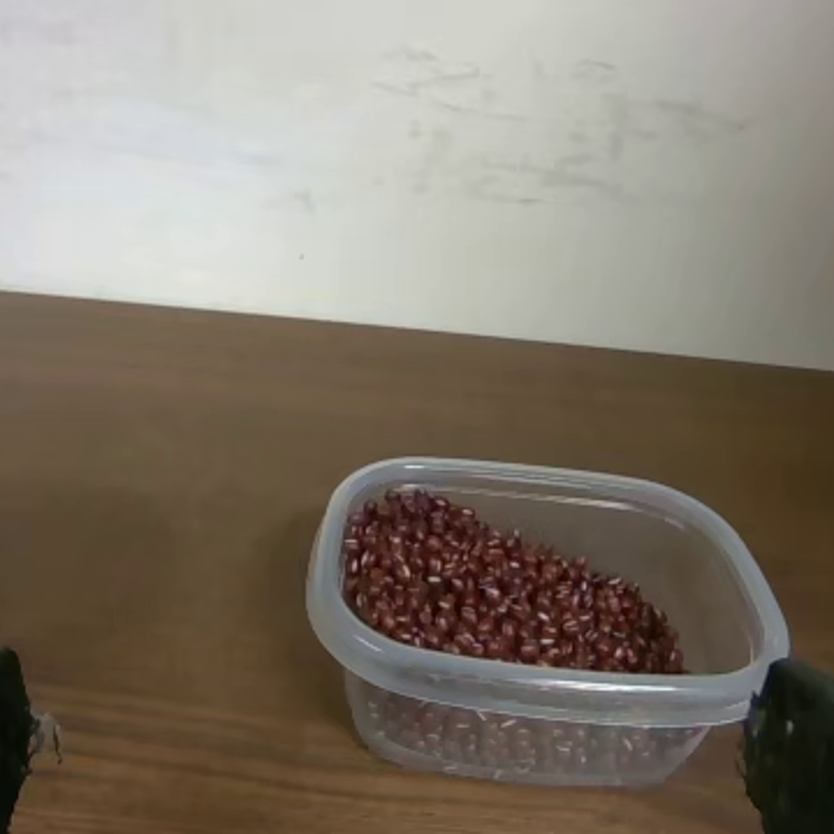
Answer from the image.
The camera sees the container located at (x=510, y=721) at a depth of 10in.
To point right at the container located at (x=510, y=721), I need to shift 1in right and 5in down.
